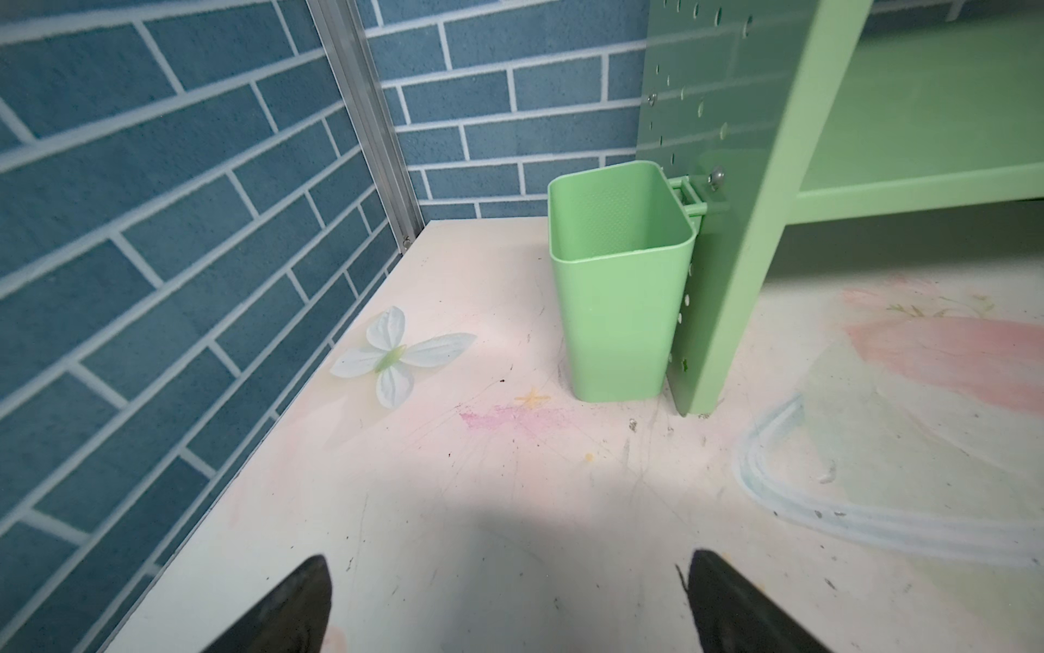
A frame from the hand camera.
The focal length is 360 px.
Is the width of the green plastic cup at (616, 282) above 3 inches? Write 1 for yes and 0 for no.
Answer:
0
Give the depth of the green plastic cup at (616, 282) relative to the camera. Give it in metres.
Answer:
0.164 metres
